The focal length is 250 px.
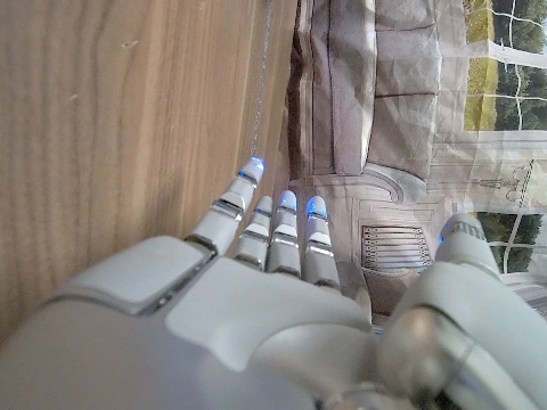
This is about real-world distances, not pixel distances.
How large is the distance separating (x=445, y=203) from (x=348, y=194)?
0.27 m

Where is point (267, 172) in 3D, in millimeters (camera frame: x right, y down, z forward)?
(-9, -63, 553)

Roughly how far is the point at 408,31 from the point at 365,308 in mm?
675

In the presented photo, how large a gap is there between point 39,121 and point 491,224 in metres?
0.82

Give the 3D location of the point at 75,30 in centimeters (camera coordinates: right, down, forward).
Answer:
(-7.8, -6.5, 11.9)

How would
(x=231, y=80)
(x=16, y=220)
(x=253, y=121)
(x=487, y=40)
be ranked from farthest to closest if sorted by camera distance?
1. (x=487, y=40)
2. (x=253, y=121)
3. (x=231, y=80)
4. (x=16, y=220)

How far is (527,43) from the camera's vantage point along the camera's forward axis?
1.811ft

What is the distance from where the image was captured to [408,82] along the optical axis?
0.58 meters

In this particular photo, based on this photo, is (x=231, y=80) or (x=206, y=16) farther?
(x=231, y=80)

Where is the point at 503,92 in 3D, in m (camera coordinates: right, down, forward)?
(0.536, -0.243, 0.529)

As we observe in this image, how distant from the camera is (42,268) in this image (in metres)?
0.12

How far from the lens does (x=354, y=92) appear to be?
638 mm

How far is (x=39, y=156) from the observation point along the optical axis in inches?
4.37

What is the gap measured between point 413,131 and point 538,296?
20.75 inches

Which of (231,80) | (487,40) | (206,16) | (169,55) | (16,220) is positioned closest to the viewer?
(16,220)

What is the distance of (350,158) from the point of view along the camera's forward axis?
605mm

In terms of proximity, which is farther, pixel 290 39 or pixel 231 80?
pixel 290 39

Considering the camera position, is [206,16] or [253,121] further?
[253,121]

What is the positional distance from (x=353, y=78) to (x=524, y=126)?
416 mm

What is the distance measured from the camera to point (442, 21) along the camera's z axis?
0.59 meters

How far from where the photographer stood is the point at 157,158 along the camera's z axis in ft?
0.60

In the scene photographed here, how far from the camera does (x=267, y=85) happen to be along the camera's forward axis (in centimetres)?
45.2

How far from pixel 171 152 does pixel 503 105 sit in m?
0.71
